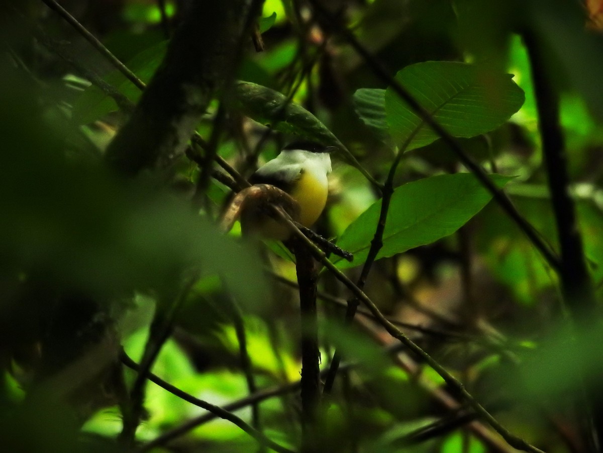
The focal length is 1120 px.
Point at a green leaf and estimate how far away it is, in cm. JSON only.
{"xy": [418, 214], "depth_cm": 71.7}
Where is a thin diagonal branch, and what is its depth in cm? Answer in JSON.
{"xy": [371, 254], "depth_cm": 69.3}
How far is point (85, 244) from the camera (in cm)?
44.9
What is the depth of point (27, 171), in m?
0.44
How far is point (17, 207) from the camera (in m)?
0.44
